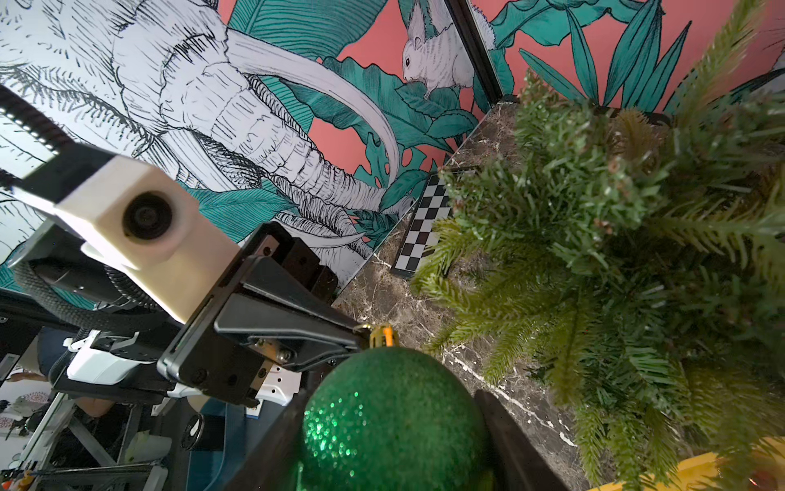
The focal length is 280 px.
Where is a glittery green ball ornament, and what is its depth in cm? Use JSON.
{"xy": [395, 421], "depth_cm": 6.5}
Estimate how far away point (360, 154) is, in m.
0.69
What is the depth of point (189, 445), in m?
0.72
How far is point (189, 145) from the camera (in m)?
0.53
